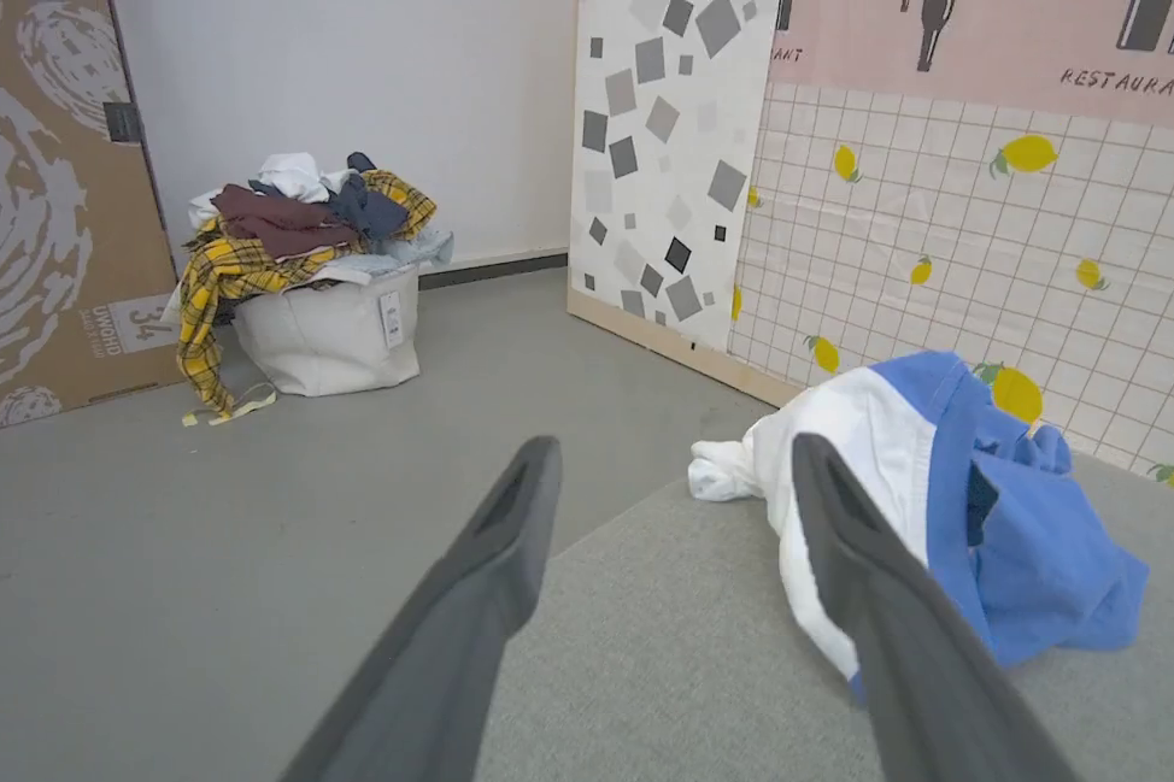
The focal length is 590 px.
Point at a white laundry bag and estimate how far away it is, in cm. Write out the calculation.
Location: (324, 339)
Edge pixels: (248, 355), (416, 323)
Size in the image = sqrt((416 - 248)**2 + (355 - 323)**2) = 171 px
Real size ~ 34.8 cm
Distance = focal length * real size / size in the image = 590 * 34.8 / 171 = 120.1 cm
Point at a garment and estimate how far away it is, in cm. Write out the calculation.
Location: (298, 227)
Edge pixels: (275, 256), (289, 198)
Size in the image = sqrt((289 - 275)**2 + (256 - 198)**2) = 60 px
Real size ~ 10.7 cm
Distance = focal length * real size / size in the image = 590 * 10.7 / 60 = 105.2 cm
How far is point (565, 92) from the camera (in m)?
1.788
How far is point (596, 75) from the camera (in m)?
1.346
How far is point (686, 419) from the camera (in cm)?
125.5
